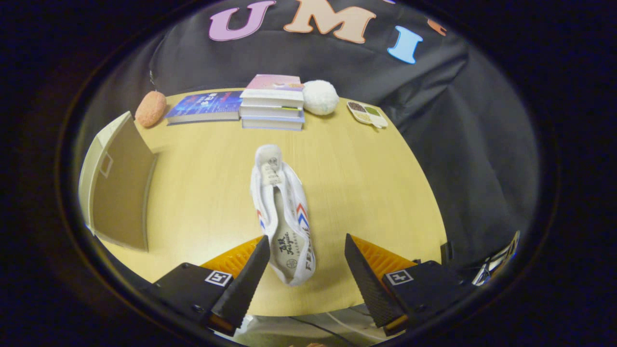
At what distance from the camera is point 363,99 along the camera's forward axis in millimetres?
701

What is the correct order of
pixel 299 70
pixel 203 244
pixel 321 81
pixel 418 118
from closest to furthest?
1. pixel 203 244
2. pixel 321 81
3. pixel 299 70
4. pixel 418 118

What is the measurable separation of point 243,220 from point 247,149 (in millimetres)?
188

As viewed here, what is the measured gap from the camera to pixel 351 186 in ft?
1.150

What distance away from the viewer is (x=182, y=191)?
244 millimetres

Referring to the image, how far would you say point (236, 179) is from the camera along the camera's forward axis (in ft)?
0.966

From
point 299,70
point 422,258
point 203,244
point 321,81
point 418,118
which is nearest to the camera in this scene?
point 203,244

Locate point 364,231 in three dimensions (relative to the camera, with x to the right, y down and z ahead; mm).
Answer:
(107, 121, 296)

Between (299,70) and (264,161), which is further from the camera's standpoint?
(299,70)

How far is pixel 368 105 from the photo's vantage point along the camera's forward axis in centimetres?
68.1

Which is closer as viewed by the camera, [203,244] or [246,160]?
[203,244]

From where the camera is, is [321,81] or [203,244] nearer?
[203,244]

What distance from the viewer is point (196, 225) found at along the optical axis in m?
0.221

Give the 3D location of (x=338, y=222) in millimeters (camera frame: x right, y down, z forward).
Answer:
(51, 97, 294)

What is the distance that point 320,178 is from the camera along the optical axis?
34.4 centimetres

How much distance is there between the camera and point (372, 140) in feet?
1.577

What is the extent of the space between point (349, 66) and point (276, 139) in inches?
22.31

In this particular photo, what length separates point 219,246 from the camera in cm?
21.5

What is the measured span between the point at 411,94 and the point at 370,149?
0.600m

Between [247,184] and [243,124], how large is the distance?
20.4 centimetres

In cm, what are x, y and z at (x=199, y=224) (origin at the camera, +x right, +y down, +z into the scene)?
(-20.5, 9.5, 22.4)

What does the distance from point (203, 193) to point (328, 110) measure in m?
0.422

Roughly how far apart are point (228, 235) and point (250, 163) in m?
0.178
